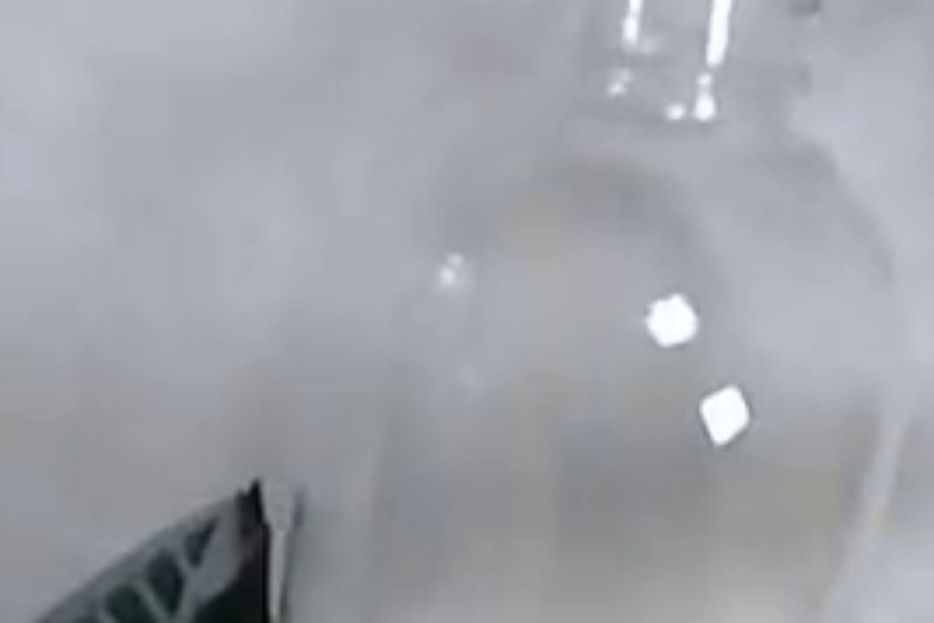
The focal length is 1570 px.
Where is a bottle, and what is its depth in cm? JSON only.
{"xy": [638, 432], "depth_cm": 14.1}
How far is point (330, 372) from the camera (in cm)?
14.2
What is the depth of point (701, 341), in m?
0.14
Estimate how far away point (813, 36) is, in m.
0.13
